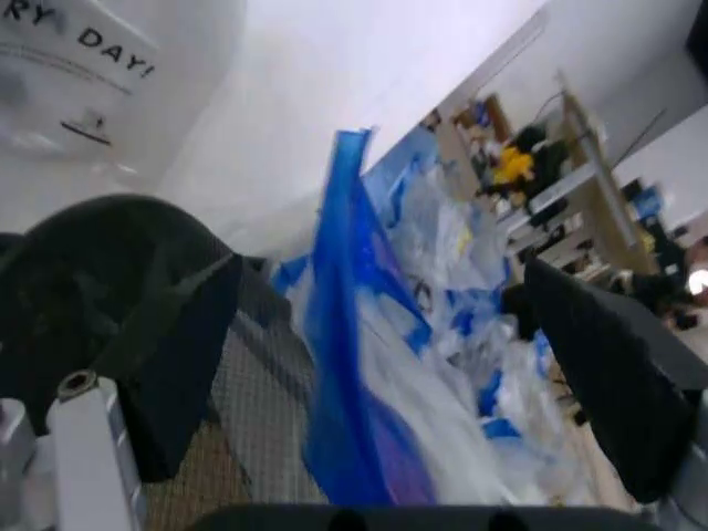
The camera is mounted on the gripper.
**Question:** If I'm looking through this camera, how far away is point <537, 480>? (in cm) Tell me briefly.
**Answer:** 77.2 centimeters or so.

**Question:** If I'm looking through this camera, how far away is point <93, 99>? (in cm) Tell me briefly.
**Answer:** 30.2 centimeters or so.

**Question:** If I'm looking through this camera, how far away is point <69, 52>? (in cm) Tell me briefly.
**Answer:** 26.9 centimeters or so.

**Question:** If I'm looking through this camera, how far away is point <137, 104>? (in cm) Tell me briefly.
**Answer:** 32.0 centimeters or so.

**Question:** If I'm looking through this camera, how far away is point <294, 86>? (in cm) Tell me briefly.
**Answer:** 39.8 centimeters or so.

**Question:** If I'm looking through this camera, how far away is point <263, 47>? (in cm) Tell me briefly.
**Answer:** 34.2 centimeters or so.

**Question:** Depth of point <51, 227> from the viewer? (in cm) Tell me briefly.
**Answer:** Depth: 23.6 centimeters.

